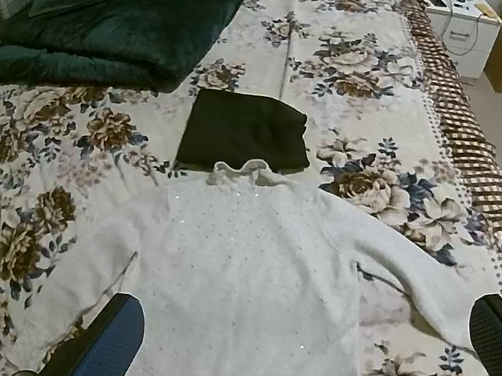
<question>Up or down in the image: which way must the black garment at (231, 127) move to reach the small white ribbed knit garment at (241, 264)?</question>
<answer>down</answer>
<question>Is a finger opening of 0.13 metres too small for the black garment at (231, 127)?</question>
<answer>yes</answer>
